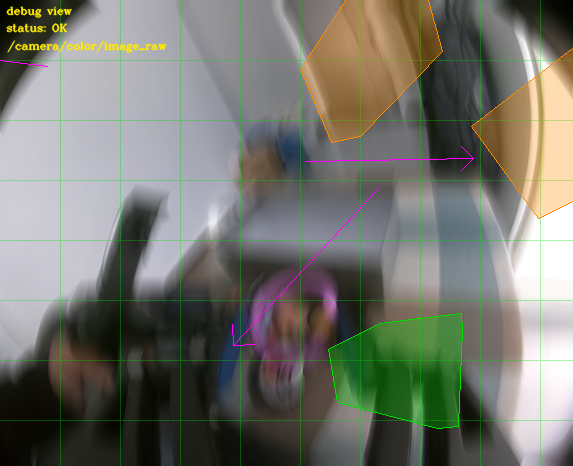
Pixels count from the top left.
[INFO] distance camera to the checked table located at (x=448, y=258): 18.4 centimetres.
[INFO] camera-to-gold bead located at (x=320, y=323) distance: 10.6 centimetres.
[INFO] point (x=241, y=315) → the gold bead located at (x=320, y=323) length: 4.0 centimetres.
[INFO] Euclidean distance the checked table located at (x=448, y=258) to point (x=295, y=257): 15.6 centimetres.
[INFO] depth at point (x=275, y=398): 14.2 centimetres.
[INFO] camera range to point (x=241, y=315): 10.2 centimetres.
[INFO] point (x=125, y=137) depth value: 70.8 centimetres.
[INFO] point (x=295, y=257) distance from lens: 17.7 centimetres.
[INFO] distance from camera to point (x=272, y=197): 27.9 centimetres.
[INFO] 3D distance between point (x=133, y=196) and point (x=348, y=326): 107.9 centimetres.
